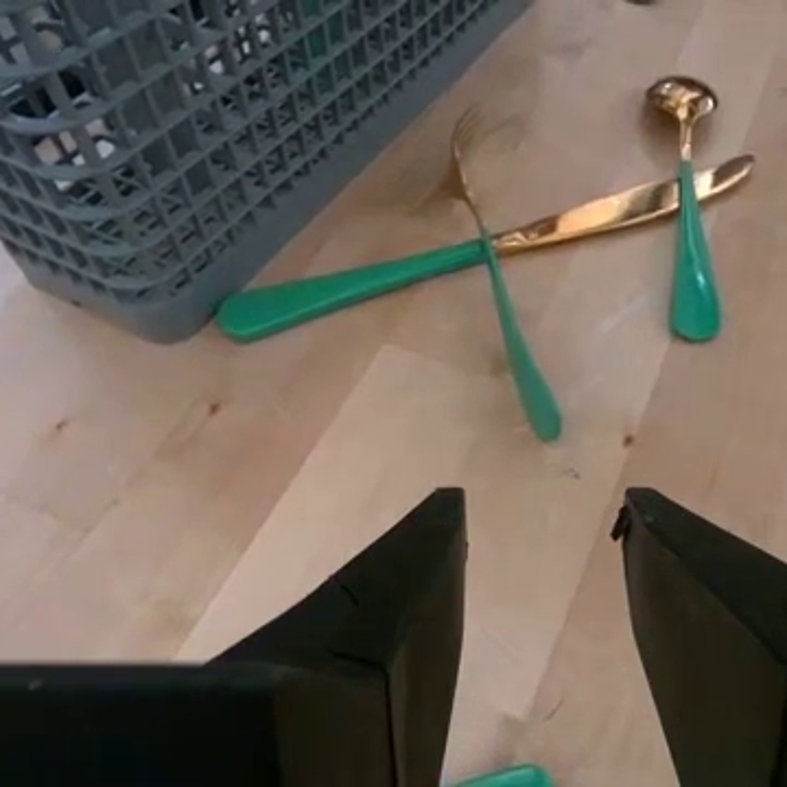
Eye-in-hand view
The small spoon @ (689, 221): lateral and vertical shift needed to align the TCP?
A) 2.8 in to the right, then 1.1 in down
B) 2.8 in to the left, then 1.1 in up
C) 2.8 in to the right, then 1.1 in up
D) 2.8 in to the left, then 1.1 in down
C
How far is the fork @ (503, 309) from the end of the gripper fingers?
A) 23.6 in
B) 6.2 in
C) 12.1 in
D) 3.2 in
B
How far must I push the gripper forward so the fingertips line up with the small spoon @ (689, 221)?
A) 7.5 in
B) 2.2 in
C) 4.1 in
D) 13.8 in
A
